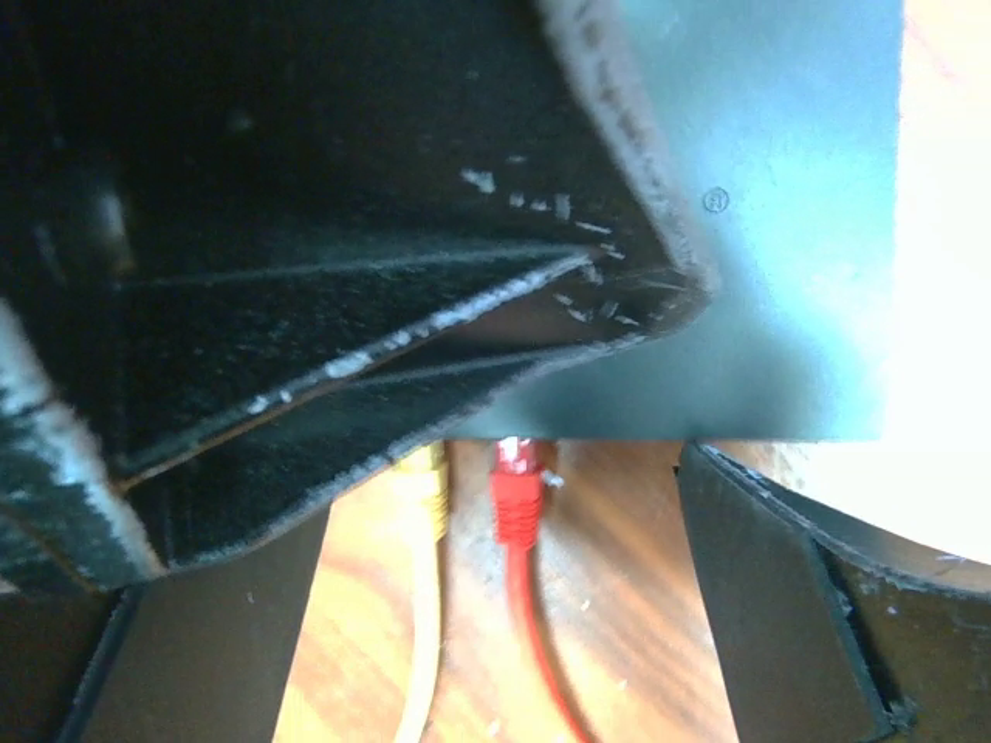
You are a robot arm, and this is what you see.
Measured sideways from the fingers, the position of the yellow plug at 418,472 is 23 millimetres to the left.
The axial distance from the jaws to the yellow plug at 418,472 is 8 millimetres.
